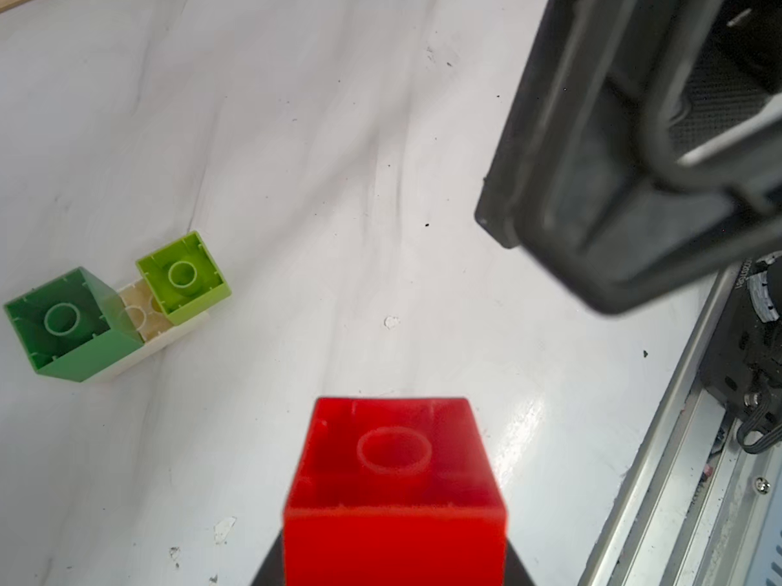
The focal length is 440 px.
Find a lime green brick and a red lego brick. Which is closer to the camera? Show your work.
Lime green brick: pixel (182, 276), depth: about 21.3 cm
Red lego brick: pixel (393, 513), depth: about 6.3 cm
Depths: 6.3 < 21.3
Answer: red lego brick
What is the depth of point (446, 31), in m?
0.346
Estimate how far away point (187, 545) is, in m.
0.217
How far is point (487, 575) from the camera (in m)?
0.065
